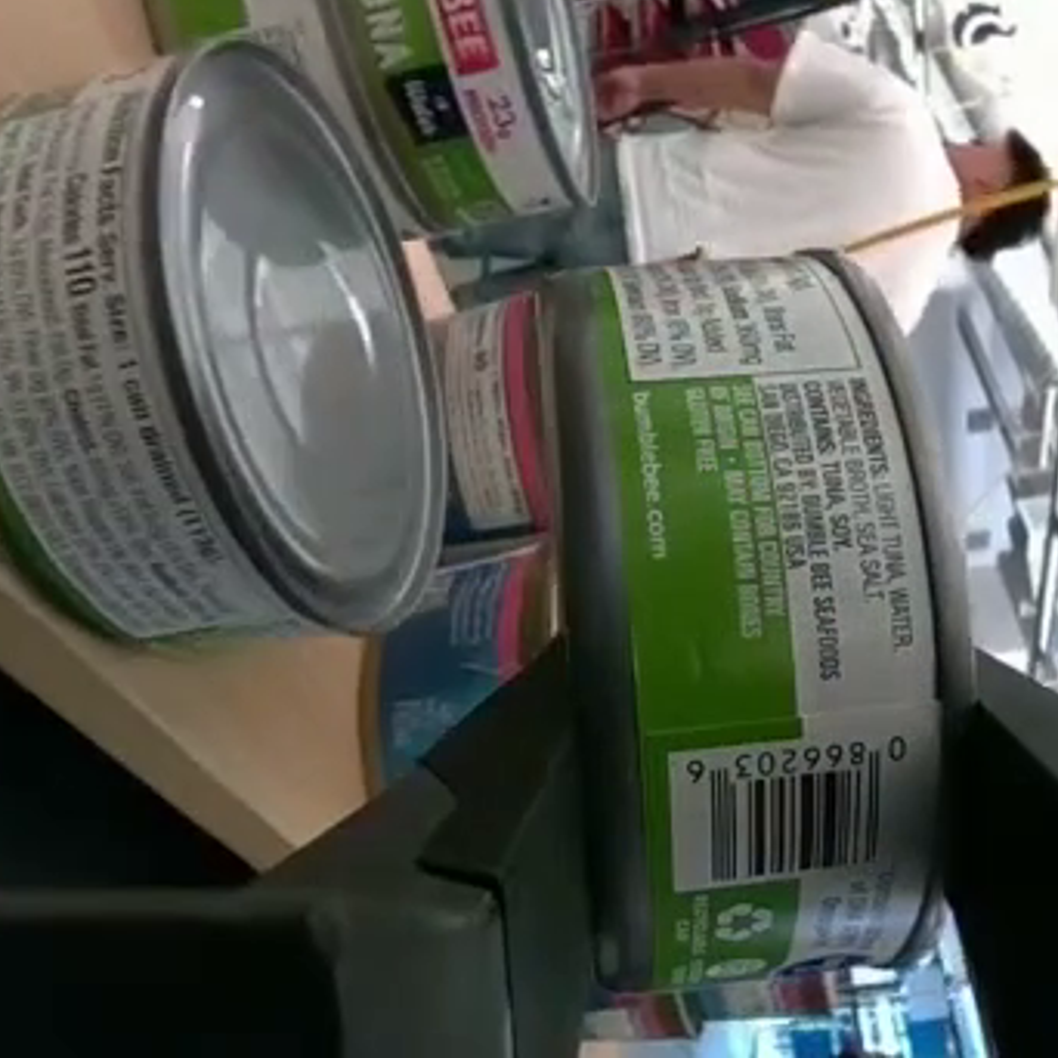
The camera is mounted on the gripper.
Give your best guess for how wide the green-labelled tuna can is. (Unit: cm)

3.3

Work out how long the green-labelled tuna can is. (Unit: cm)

6.8

